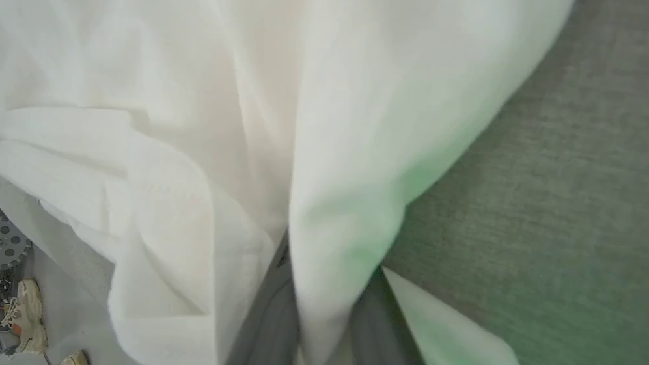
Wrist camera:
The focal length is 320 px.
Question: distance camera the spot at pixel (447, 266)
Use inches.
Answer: 3.5 inches

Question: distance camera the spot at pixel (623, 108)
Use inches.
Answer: 2.6 inches

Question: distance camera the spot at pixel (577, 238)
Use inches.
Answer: 2.9 inches

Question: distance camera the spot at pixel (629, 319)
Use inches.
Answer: 2.7 inches

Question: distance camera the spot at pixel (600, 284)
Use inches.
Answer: 2.8 inches

